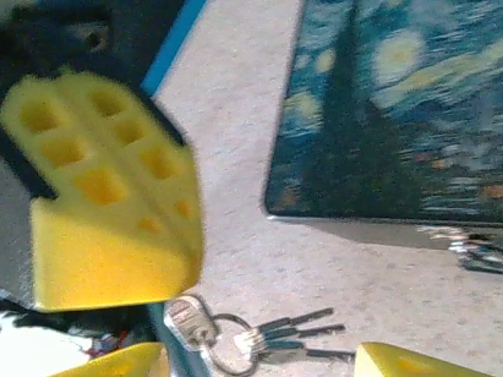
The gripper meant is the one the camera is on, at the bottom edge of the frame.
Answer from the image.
(1) How far off are the gripper fingertips from the key near (191, 323), in centimetres? Reply in plain English.
Solution: The key near (191, 323) lies roughly 3.9 cm from the fingertips.
